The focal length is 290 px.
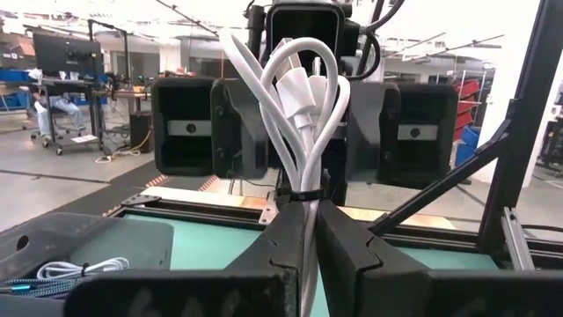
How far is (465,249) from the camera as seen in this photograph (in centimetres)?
54.9

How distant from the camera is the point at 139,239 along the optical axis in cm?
42.6

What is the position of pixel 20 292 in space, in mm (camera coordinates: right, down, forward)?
(-319, 159, 343)

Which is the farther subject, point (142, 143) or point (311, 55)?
point (142, 143)

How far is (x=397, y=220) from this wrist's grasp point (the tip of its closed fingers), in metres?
0.51

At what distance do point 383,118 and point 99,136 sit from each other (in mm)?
4867

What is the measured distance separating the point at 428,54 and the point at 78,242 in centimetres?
506.9

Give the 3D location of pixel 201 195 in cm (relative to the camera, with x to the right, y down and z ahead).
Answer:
(-20.8, 8.5, 71.5)

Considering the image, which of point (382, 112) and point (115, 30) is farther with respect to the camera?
point (115, 30)

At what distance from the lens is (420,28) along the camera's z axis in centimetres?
427.8

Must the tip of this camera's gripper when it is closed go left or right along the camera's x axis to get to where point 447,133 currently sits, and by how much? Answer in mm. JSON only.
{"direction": "right", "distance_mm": 90}

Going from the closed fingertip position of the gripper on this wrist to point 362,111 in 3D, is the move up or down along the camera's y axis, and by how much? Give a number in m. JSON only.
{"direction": "up", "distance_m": 0.045}

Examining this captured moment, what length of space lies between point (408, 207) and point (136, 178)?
328.0cm

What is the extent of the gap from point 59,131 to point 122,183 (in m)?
2.34

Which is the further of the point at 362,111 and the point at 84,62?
the point at 84,62

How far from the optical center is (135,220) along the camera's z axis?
0.43 m

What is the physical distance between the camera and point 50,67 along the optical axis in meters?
3.45

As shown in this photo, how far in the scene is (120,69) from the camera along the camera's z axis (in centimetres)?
456.5

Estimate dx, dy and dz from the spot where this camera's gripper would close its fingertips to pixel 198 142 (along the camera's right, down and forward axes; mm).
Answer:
(-63, -31, 68)

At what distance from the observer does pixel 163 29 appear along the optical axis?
4490 millimetres

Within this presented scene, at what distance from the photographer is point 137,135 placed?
13.989 feet

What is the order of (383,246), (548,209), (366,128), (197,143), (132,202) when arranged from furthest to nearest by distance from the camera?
(548,209), (132,202), (197,143), (366,128), (383,246)

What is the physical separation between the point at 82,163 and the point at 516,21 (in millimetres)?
5176

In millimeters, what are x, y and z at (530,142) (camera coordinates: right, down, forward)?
(416, -32, 477)

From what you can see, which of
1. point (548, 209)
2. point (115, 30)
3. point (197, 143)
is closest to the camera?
point (197, 143)

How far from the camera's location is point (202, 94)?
0.554 feet

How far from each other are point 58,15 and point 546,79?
19.518 ft
